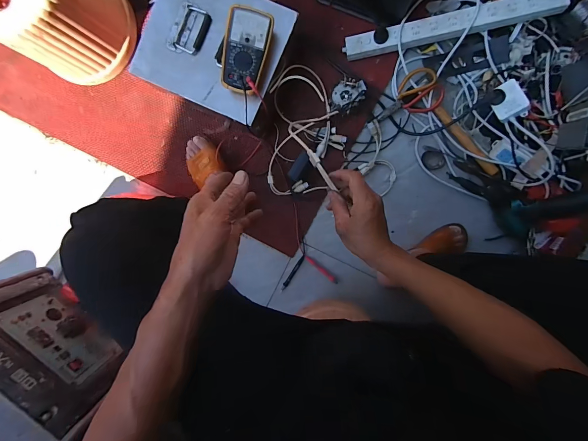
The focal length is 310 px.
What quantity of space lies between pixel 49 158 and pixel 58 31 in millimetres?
383

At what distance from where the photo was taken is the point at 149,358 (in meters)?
0.33

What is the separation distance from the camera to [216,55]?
67.3 centimetres

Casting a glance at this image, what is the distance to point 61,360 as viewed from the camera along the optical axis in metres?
0.70

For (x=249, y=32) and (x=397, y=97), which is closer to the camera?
(x=249, y=32)

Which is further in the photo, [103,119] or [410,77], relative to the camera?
[103,119]

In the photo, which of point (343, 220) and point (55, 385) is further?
point (55, 385)

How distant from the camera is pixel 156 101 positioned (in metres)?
0.84

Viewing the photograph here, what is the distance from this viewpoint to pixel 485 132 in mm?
791

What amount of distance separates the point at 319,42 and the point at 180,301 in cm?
76.5

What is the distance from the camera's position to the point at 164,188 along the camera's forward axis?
891 mm

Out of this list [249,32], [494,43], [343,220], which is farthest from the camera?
[494,43]

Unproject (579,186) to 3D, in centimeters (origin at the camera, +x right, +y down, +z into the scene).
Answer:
(70.2, -8.4, 75.0)

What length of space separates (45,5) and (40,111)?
359 millimetres

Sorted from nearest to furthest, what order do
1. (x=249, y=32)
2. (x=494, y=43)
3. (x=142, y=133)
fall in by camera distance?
(x=249, y=32)
(x=494, y=43)
(x=142, y=133)

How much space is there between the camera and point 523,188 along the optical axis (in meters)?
0.76

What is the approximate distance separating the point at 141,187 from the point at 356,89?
65.5 cm

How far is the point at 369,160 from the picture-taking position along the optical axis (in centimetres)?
82.2

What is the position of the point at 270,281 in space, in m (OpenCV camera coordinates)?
(-0.065, 0.173, 0.877)

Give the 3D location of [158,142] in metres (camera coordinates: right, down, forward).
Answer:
(-0.382, -0.221, 0.865)

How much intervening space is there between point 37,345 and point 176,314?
592mm

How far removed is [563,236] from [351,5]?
0.80 m

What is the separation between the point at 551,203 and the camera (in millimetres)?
769
